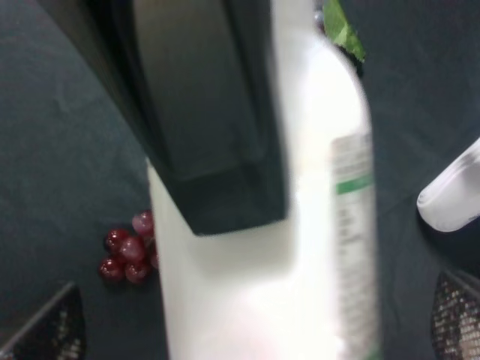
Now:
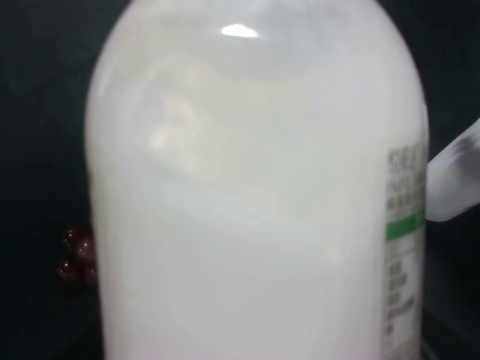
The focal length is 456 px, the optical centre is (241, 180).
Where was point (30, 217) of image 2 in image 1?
[78, 221]
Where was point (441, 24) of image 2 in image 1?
[448, 54]
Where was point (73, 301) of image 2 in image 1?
[116, 295]
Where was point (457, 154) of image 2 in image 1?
[462, 168]
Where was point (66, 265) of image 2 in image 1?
[109, 263]
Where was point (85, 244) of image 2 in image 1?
[129, 244]
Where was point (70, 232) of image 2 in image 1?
[114, 233]
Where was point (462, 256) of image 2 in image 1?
[468, 263]
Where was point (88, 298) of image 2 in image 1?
[128, 293]
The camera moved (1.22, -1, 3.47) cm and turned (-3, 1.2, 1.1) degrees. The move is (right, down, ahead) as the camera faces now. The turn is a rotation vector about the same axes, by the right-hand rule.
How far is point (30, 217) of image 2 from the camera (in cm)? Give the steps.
Same point in image 1: (78, 221)
Lens distortion: small
With the camera's turn undone = (78, 221) rotated by (3, -1.2, -1.1) degrees = (68, 200)
Shift in x = 68 - 30 = 38 px
Pixels from centre = 68 - 241 = -173 px
Depth = (focal length · move right - pixels from centre · move ahead) / shift = (456 · 1.22 - (-173) · 3.47) / 38 = (556.32 - (-600.31)) / 38 = 1156.63 / 38 = 30.4 cm
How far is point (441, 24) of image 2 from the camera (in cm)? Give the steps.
Same point in image 1: (448, 54)
Lens distortion: small
With the camera's turn undone = (448, 54) rotated by (3, -1.2, -1.1) degrees = (437, 25)
Shift in x = 437 - 441 = -4 px, too small to triangulate
Estimated depth ≈ 36.2 cm
